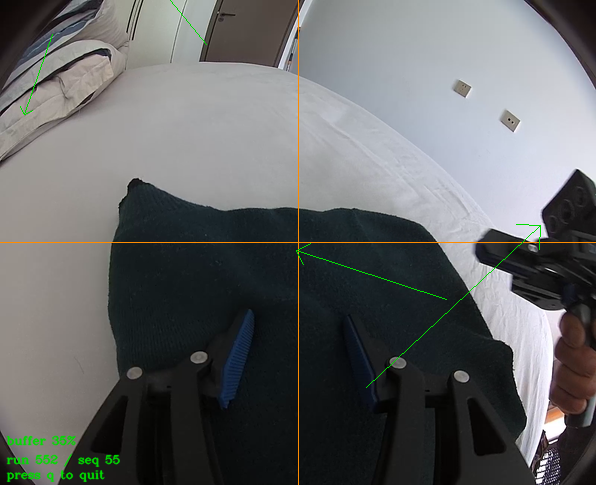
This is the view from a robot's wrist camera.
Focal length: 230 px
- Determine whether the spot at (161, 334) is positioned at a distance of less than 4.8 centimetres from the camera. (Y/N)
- N
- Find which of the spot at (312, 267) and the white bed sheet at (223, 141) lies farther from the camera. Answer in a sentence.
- In terms of distance to the camera, between the spot at (312, 267) and the white bed sheet at (223, 141) the larger belongs to the white bed sheet at (223, 141).
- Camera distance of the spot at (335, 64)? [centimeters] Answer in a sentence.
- The camera sees the spot at (335, 64) at a depth of 139.6 centimetres.
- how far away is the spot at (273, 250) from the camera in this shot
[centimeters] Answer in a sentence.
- From where the picture was taken, the spot at (273, 250) is about 14.8 centimetres away.
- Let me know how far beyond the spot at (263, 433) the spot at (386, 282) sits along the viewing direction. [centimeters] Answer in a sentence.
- In this image, the spot at (386, 282) is behind the spot at (263, 433) by roughly 7.7 centimetres.
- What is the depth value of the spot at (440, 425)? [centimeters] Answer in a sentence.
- In this image, the depth of the spot at (440, 425) is roughly 5.4 centimetres.
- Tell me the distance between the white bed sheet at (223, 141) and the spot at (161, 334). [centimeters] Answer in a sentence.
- The direct distance between the white bed sheet at (223, 141) and the spot at (161, 334) works out to 24.4 centimetres.
